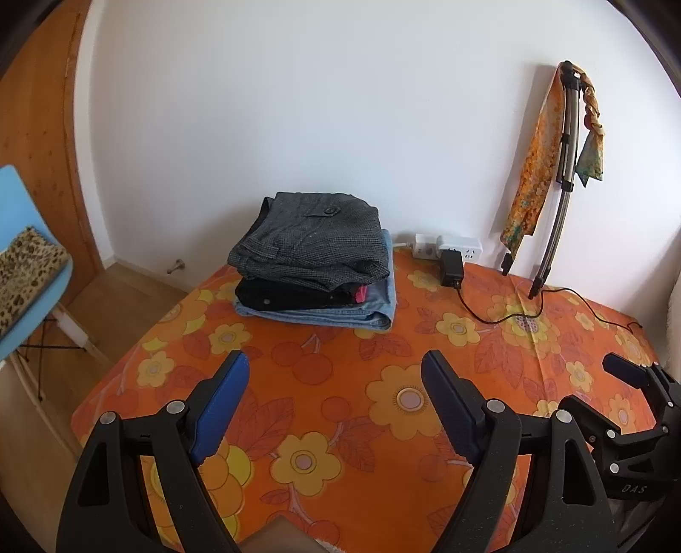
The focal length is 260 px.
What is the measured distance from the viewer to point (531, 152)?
347mm

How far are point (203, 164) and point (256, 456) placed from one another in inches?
28.03

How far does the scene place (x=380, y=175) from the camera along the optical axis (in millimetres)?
502

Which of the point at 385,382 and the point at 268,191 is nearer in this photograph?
the point at 385,382

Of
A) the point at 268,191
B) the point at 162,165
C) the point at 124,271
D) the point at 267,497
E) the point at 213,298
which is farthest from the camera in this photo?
the point at 124,271

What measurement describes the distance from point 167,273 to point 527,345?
119.0 centimetres

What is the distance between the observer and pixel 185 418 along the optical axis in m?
0.064

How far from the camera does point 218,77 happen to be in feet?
1.510

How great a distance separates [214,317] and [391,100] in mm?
506

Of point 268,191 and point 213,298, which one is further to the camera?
point 268,191

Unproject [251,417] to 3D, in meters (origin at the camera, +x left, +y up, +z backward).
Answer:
(0.092, -0.149, -0.247)

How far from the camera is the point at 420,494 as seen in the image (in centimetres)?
17.6

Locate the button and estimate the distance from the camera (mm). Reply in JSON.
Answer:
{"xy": [330, 209], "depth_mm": 422}

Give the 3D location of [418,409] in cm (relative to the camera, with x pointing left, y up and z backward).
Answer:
(-9.3, -14.4, -25.8)

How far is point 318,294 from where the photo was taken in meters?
0.331

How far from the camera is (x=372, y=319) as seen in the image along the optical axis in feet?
1.183

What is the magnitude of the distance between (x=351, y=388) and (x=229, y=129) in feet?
2.075

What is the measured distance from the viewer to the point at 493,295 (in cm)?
43.8
